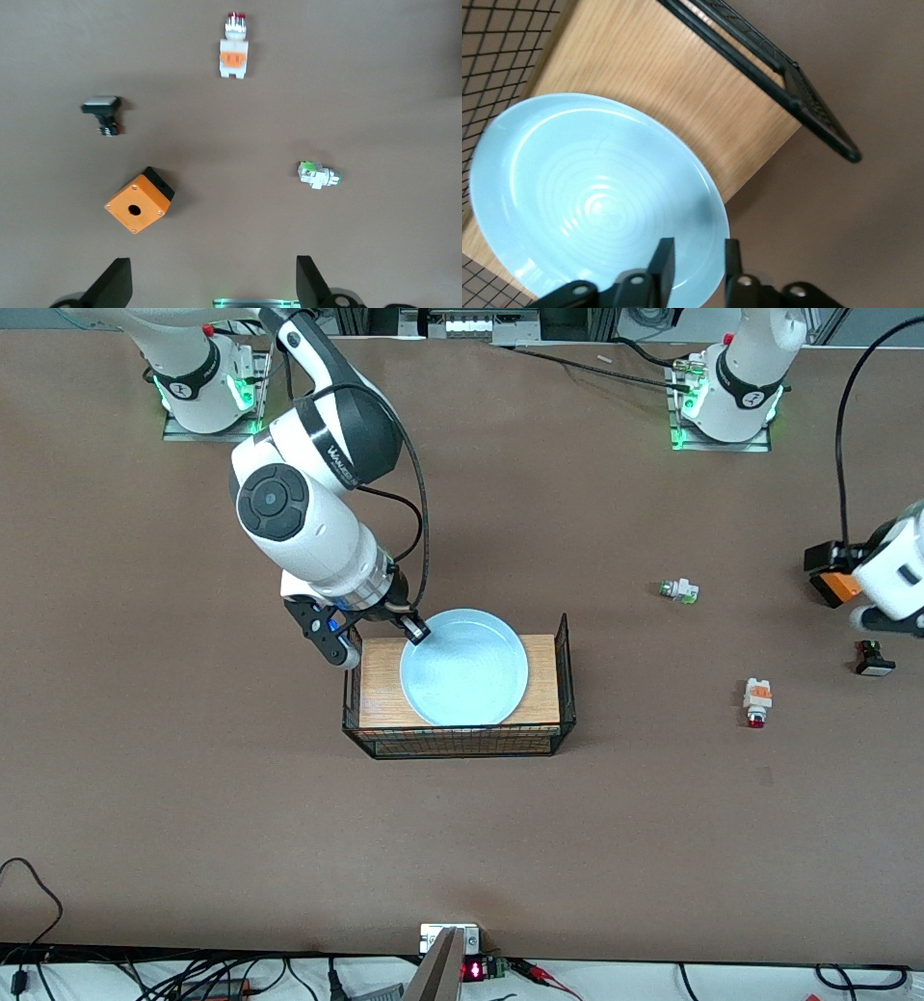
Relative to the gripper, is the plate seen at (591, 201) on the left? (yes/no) Yes.
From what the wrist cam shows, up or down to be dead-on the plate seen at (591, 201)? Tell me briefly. Needs to go up.
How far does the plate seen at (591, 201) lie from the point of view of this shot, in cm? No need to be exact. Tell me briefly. Depth: 22 cm.
